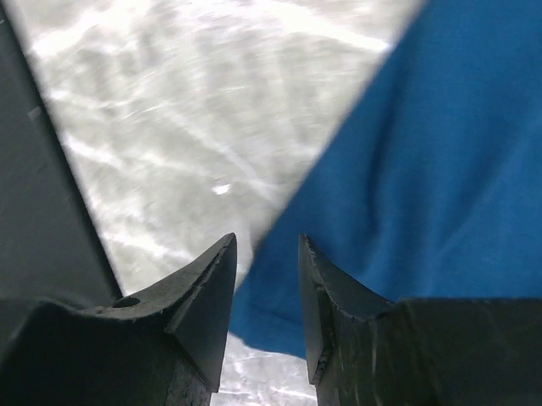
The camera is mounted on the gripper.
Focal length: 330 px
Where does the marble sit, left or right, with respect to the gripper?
Relative to the end effector, the marble falls on the left.
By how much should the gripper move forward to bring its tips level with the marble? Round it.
Projected onto the approach axis, the distance from the fingertips to the marble comes to 5 centimeters.
